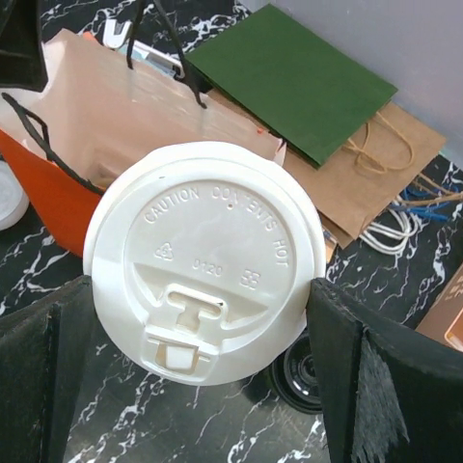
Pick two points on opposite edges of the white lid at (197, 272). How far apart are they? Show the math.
Real size ≈ 8.6 cm
Edge pixels: (160, 375), (244, 148)
Size in the image = √((244 − 160)² + (375 − 148)²) = 242 px
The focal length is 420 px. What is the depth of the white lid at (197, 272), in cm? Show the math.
Distance = focal length × real size ÷ size in the image = 420 × 8.6 ÷ 242 = 14.9 cm
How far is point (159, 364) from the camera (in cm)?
15.1
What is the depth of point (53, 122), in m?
0.381
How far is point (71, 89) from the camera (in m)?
0.385
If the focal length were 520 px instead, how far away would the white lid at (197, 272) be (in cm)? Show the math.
Distance = focal length × real size ÷ size in the image = 520 × 8.6 ÷ 242 = 18.5 cm
